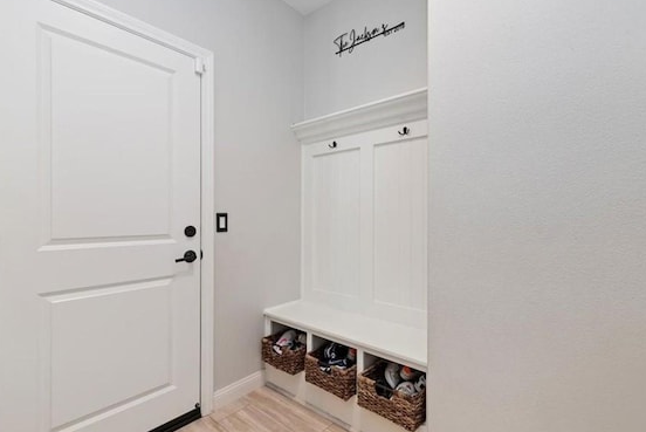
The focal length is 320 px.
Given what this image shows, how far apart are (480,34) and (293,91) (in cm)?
155

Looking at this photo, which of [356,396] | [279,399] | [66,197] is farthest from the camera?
[279,399]

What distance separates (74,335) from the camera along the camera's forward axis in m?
1.42

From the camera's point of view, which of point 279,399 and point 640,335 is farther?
point 279,399

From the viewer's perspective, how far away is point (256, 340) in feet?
6.93

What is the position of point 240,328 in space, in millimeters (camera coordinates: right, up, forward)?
(-510, -697, 2026)

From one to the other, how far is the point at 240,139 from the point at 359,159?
757 millimetres

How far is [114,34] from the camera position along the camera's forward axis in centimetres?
151

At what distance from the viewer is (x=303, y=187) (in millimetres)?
2397

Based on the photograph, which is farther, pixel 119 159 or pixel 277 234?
pixel 277 234

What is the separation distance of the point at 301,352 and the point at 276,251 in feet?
2.23

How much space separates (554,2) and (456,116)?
39 cm

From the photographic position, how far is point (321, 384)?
68.9 inches

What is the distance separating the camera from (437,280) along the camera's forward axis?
1135 mm

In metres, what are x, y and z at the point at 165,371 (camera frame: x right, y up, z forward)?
(-0.81, -0.80, 1.70)

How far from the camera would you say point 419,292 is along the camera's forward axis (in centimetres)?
181

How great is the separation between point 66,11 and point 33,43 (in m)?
0.21

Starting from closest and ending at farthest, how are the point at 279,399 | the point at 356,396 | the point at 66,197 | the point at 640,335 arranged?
1. the point at 640,335
2. the point at 66,197
3. the point at 356,396
4. the point at 279,399

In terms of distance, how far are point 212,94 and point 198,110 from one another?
0.14m

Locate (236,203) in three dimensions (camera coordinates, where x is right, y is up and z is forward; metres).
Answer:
(-0.53, 0.08, 2.00)

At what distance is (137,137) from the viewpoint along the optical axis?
158 centimetres

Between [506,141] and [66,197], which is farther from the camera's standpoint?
[66,197]

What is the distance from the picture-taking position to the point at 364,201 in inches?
80.4
